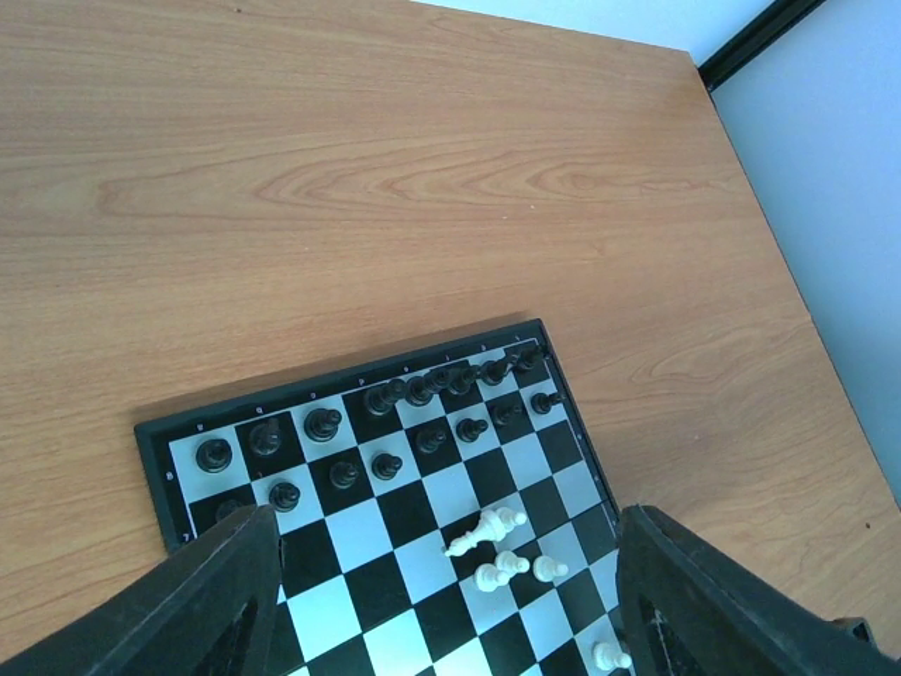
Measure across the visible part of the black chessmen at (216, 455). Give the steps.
Real size ≈ 1.7 cm
Edges: (196, 455), (231, 455)
Apparent size = 231 − 196 = 35 px
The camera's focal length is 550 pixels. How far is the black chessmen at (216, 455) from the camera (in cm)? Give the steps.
Depth = focal length × real size ÷ apparent size = 550 × 1.7 ÷ 35 = 26.7 cm
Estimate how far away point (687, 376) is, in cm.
50.4
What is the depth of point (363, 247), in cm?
39.1
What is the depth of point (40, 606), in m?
0.249
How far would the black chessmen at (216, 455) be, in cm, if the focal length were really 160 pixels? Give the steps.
Depth = focal length × real size ÷ apparent size = 160 × 1.7 ÷ 35 = 7.8 cm
